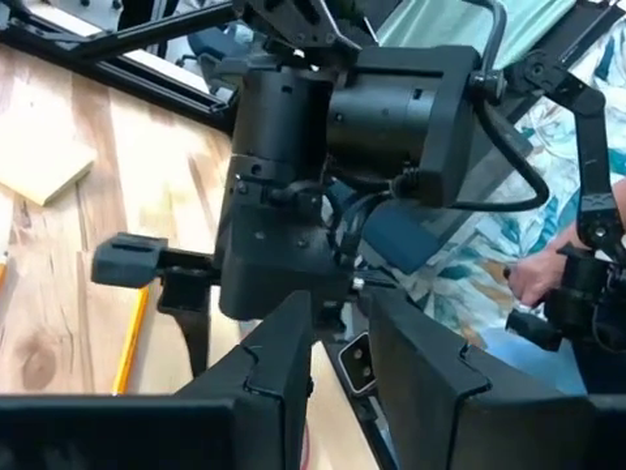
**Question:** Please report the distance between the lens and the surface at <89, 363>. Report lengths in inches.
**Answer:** That's 10.5 in.

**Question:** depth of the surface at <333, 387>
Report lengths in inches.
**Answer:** It's about 15.3 in away.

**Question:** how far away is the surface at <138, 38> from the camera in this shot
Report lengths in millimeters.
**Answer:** Around 514 mm.

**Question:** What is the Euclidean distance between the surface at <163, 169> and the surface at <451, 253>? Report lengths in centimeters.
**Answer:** ~197.9 cm

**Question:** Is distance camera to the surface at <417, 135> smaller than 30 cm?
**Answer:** Yes.

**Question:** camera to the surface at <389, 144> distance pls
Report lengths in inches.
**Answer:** It's 9.0 in away.

